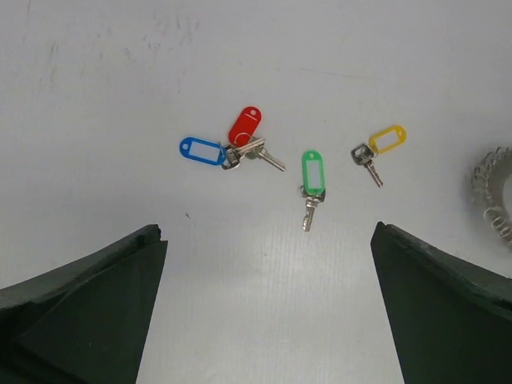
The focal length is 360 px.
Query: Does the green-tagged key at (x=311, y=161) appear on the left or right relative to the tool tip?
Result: right
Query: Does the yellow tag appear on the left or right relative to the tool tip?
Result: right
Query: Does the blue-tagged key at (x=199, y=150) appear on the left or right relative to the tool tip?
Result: left
